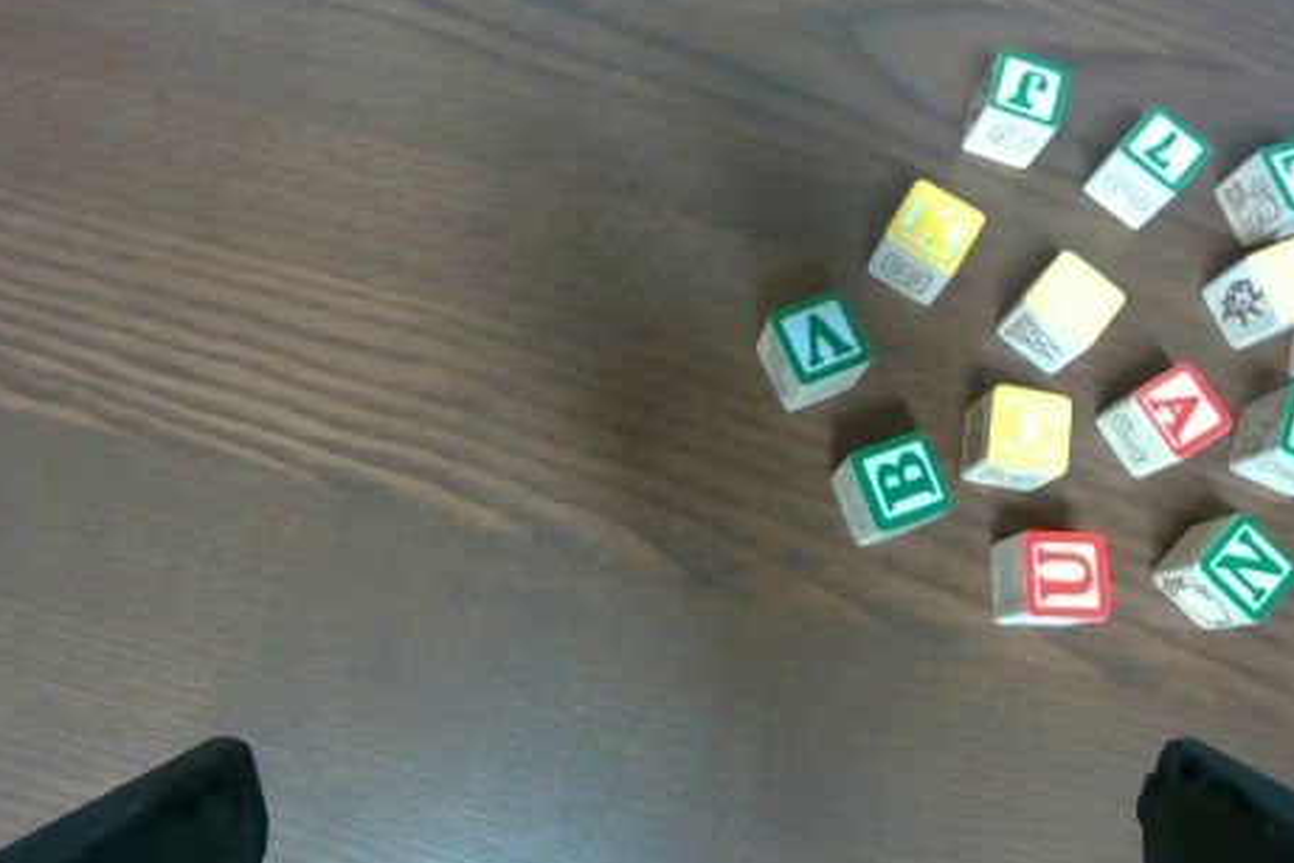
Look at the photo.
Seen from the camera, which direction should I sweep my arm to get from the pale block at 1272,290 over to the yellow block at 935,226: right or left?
left
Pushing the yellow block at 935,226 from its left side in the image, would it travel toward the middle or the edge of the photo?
the edge
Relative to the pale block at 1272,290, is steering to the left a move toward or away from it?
away from
